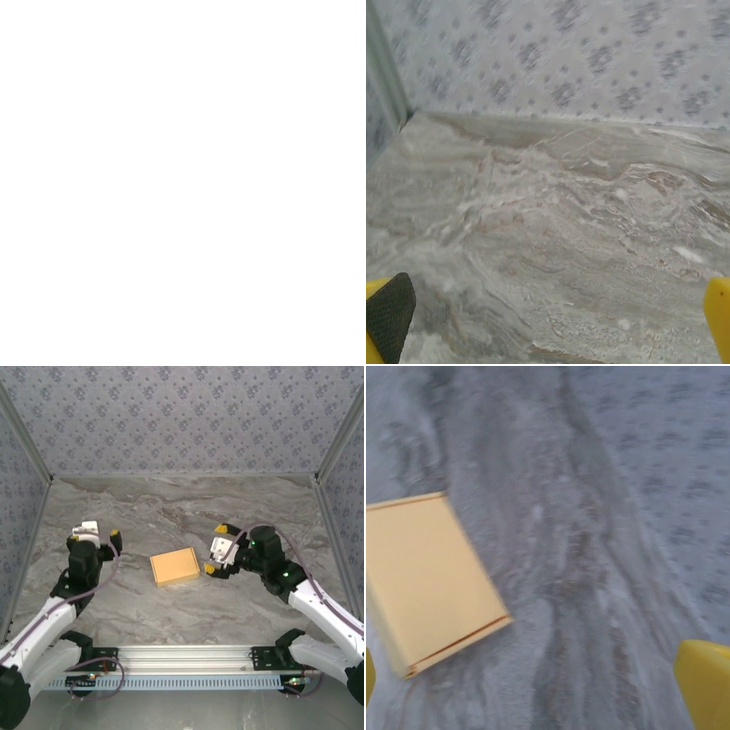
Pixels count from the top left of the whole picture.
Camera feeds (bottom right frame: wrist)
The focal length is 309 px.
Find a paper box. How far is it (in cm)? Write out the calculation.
Location: (421, 576)
Opposite edges: (376, 503), (456, 651)
Apparent size = sqrt((456 - 376)**2 + (651 - 503)**2) = 168 px
Physical size ~ 15.0 cm
Depth = focal length * physical size / apparent size = 309 * 15.0 / 168 = 27.6 cm
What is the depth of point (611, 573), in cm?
46.9
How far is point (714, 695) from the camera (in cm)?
7.7
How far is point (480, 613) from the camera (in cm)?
28.0
